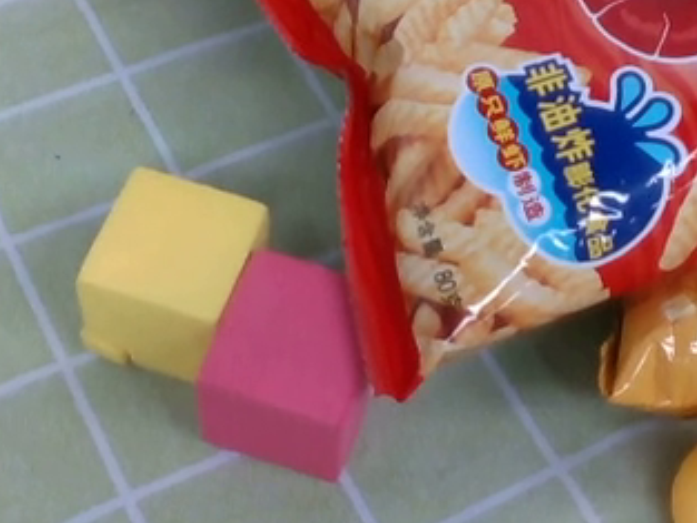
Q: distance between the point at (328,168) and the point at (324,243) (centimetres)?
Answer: 2.6cm
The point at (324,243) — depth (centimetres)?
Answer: 37.3cm
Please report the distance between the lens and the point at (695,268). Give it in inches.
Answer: 13.2in
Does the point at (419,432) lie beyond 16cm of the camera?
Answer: Yes
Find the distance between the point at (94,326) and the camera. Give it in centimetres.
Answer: 33.9cm
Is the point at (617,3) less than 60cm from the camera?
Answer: Yes
